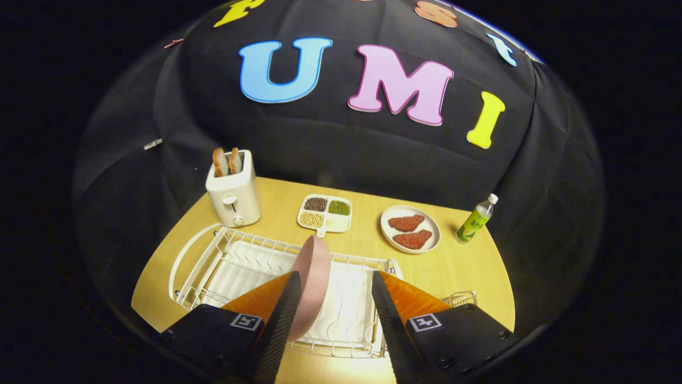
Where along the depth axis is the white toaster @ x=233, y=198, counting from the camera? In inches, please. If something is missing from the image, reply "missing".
roughly 15.5in

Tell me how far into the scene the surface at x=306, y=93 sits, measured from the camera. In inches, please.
roughly 21.1in

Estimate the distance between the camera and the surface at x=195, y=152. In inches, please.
roughly 26.1in

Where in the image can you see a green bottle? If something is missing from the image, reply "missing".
x=476, y=219

